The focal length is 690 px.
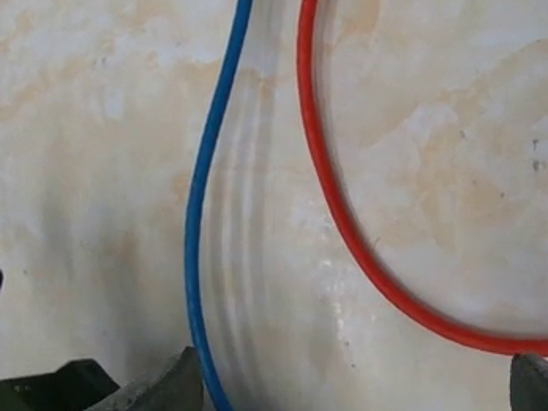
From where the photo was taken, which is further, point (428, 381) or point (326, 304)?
point (326, 304)

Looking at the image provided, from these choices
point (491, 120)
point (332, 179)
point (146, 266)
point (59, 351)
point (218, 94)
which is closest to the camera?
point (491, 120)

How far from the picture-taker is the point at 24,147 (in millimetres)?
379

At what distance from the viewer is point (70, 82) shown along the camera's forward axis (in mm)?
356

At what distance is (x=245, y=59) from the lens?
293mm

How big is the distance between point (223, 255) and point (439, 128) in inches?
4.42

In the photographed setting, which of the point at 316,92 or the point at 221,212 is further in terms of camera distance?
the point at 221,212

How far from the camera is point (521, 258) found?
0.23 m

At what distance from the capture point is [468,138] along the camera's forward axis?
237 millimetres

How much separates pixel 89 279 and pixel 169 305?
0.05 metres

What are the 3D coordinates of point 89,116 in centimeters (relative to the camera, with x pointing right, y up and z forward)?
(-8.7, 4.2, 34.9)

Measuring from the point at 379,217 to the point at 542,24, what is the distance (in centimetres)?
8.9

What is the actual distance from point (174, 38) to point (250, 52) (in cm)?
4.2

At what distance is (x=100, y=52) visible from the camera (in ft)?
1.12

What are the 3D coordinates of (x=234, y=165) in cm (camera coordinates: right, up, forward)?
(-1.6, 1.7, 29.8)

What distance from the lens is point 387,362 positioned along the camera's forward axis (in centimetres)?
25.8

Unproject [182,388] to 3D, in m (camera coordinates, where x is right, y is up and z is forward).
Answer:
(-0.017, -0.035, 0.131)

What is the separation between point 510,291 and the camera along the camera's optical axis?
0.23 m

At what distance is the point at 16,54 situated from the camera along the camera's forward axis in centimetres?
37.8

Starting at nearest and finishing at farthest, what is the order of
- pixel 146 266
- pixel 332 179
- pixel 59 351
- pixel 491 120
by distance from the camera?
pixel 491 120
pixel 332 179
pixel 146 266
pixel 59 351

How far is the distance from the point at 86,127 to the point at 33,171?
0.150 ft

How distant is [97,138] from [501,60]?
199 mm
